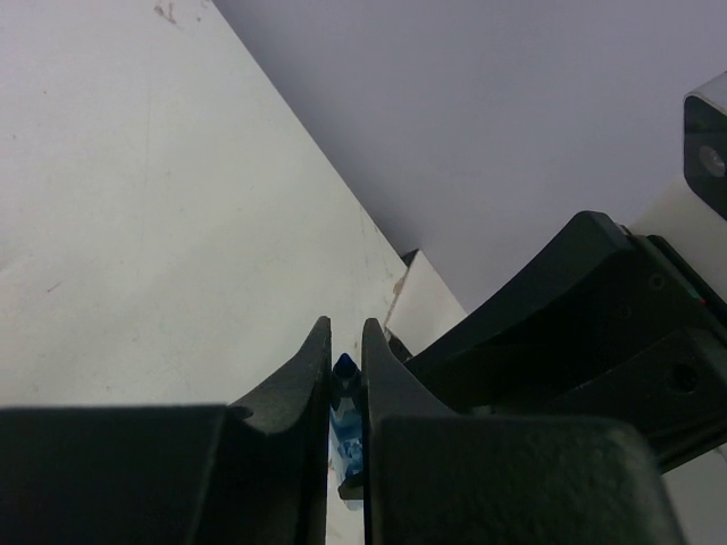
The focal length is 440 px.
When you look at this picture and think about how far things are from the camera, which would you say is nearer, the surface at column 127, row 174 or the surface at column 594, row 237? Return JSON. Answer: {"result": "surface at column 594, row 237"}
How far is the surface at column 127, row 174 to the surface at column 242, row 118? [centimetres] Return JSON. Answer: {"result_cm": 18.2}
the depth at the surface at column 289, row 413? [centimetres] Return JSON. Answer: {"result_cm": 7.3}
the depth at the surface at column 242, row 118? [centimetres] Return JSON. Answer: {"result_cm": 51.6}
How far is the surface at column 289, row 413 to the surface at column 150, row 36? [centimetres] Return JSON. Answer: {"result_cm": 50.9}
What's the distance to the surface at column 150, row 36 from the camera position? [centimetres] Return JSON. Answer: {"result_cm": 45.0}
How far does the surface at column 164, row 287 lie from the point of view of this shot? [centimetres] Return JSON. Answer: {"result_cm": 36.1}
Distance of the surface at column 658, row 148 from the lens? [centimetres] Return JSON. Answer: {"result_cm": 54.3}
